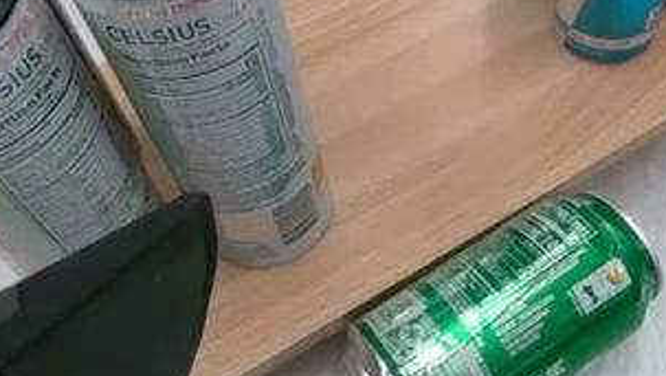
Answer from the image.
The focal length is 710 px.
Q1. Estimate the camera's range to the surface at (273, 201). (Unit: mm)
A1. The camera is 268 millimetres from the surface at (273, 201).

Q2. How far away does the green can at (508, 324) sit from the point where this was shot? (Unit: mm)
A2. It's roughly 261 millimetres from the lens.

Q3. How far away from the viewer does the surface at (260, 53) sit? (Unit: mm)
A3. About 214 millimetres from the camera.

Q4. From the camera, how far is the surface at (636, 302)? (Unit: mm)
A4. I'd estimate 275 millimetres.

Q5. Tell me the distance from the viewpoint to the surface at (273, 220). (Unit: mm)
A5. The surface at (273, 220) sits about 279 millimetres away.

